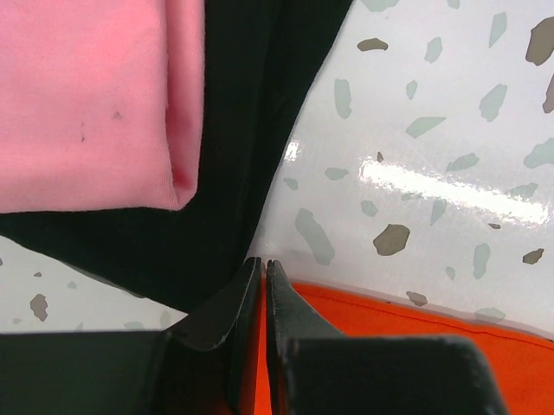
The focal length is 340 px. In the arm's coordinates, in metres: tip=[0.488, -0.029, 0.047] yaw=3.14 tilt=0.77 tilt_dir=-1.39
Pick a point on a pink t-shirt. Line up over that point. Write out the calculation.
Pink t-shirt: pixel (82, 95)
Going straight down, the gripper lands at: (276, 251)
Gap right in the picture ≈ -0.055 m
Gap up in the picture ≈ 0.067 m
Picture right, in the arm's axes = (cos(yaw), sin(yaw)) = (cos(3.14), sin(3.14)) = (-1.000, 0.002)
Picture up, in the arm's axes = (-sin(yaw), cos(yaw)) = (-0.002, -1.000)
Move = gap right × picture right + gap up × picture up = -0.055 × (-1.000, 0.002) + 0.067 × (-0.002, -1.000) = (0.055, -0.067) m
Goal = tip + move = (0.488, -0.029) + (0.055, -0.067) = (0.543, -0.096) m
Distance to move = √(0.055² + (-0.067)²) = 0.087 m
Already lined up (within 0.02 m)? 0.087 ≥ 0.02, so no
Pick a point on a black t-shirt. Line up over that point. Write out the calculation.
Black t-shirt: pixel (233, 130)
Going straight down, the gripper lands at: (276, 251)
Gap right in the picture ≈ -0.011 m
Gap up in the picture ≈ 0.058 m
Picture right, in the arm's axes = (cos(yaw), sin(yaw)) = (cos(3.14), sin(3.14)) = (-1.000, 0.002)
Picture up, in the arm's axes = (-sin(yaw), cos(yaw)) = (-0.002, -1.000)
Move = gap right × picture right + gap up × picture up = -0.011 × (-1.000, 0.002) + 0.058 × (-0.002, -1.000) = (0.011, -0.058) m
Goal = tip + move = (0.488, -0.029) + (0.011, -0.058) = (0.499, -0.087) m
Distance to move = √(0.011² + (-0.058)²) = 0.059 m
Already lined up (within 0.02 m)? 0.059 ≥ 0.02, so no
